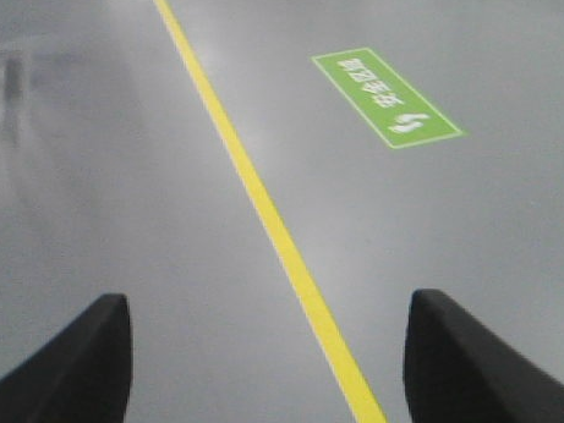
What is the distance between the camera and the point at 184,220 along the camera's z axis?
168.7 cm

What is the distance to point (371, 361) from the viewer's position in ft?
4.295

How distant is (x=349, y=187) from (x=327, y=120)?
0.396 metres

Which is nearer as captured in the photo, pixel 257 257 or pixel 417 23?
pixel 257 257

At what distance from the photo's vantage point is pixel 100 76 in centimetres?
241.7

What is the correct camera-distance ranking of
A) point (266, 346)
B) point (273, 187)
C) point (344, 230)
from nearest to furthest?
point (266, 346) < point (344, 230) < point (273, 187)

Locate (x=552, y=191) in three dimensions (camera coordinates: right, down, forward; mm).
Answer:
(775, -59, 1756)

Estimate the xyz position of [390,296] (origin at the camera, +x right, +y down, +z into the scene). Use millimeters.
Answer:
(258, 201, 1451)

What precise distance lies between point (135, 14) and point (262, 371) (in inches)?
87.25

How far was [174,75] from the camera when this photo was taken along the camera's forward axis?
94.79 inches

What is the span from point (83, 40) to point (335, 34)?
3.735 feet

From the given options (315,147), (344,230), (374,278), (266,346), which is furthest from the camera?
(315,147)

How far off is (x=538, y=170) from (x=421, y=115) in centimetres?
44.5

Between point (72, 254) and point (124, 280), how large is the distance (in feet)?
0.605

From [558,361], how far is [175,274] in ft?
2.914

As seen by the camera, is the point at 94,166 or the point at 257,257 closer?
the point at 257,257

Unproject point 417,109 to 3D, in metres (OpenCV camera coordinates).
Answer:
(0.483, -0.364, 2.142)

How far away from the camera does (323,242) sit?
1606mm

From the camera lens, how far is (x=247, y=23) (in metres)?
2.799

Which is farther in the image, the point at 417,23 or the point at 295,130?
the point at 417,23

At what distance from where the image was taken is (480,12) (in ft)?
9.234

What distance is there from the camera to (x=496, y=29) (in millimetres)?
2667

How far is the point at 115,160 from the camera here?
6.339 feet
